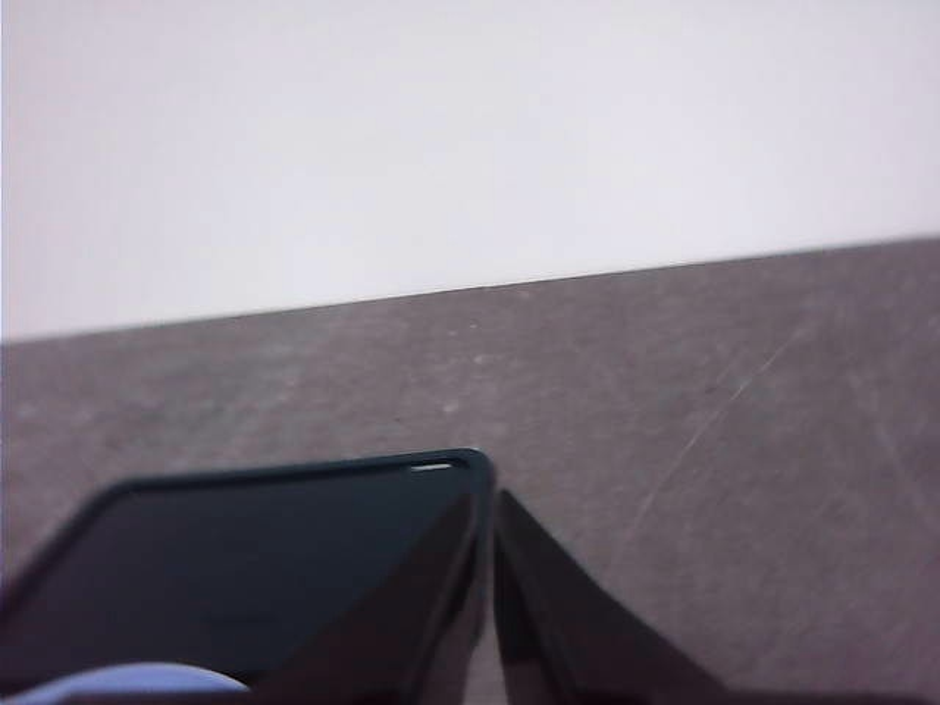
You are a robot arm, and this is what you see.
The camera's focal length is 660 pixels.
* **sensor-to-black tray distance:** 34.5 centimetres.
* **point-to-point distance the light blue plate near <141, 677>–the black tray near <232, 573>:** 8.1 centimetres.
